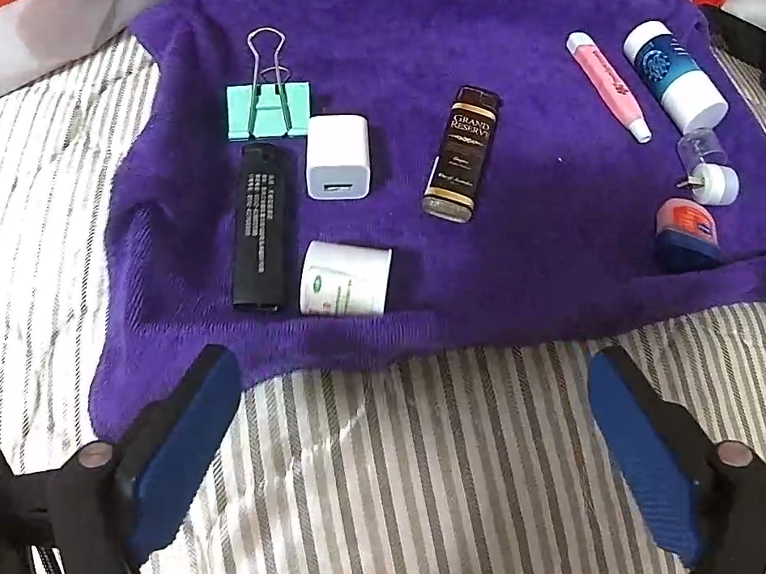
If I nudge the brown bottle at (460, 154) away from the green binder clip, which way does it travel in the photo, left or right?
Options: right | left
right
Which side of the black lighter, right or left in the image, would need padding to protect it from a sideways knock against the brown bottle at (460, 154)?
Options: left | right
right
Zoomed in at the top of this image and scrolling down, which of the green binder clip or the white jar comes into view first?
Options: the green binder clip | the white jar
the green binder clip
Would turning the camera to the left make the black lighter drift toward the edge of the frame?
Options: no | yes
no
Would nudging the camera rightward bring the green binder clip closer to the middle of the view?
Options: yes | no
no
